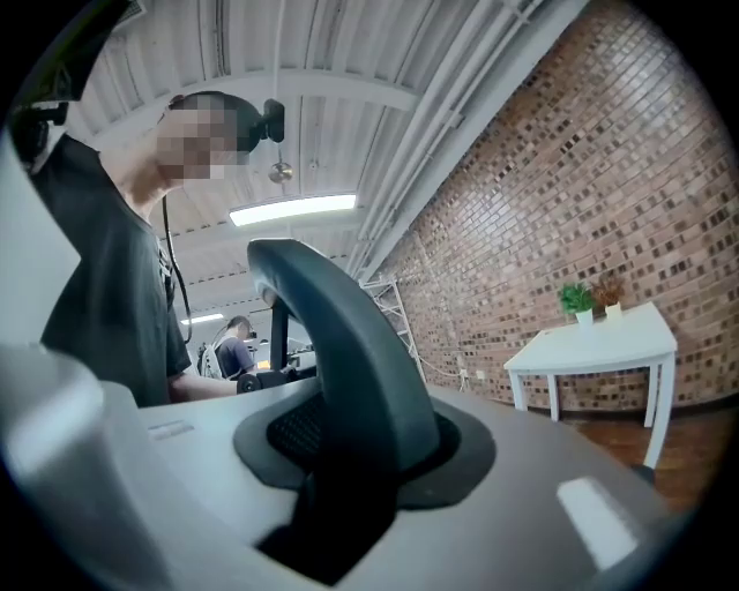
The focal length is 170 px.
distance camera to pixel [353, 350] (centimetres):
5.9
